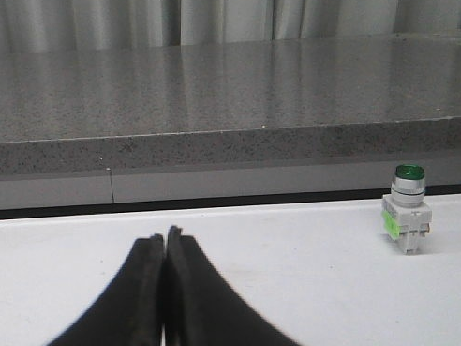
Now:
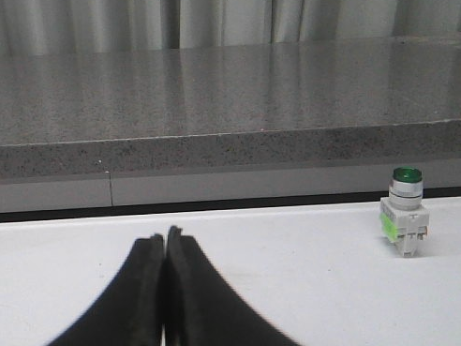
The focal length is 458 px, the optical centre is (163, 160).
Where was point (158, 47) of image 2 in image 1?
[159, 44]
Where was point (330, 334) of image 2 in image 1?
[332, 331]
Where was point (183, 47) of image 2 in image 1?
[184, 44]
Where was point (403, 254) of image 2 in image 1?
[405, 251]
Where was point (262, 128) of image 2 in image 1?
[264, 126]
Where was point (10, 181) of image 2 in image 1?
[11, 178]
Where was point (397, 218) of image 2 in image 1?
[399, 215]
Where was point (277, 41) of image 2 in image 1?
[279, 38]
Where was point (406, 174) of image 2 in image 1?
[408, 172]
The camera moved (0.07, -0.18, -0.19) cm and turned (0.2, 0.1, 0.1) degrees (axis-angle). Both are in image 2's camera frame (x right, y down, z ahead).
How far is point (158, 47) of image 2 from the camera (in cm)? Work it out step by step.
In image 1: (159, 44)
Lens distortion: small
Without the rotation = (159, 44) rotated by (-0.2, -0.1, -0.1) degrees = (158, 46)
Parallax in y = 46 - 47 = -1 px, too small to triangulate
Depth: about 108.5 cm
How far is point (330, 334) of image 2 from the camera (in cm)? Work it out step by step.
In image 1: (332, 331)
Lens distortion: small
Without the rotation = (332, 331) rotated by (-0.2, -0.1, -0.1) degrees = (332, 332)
Parallax in x = 332 - 330 = 2 px, too small to triangulate
Depth: about 35.5 cm
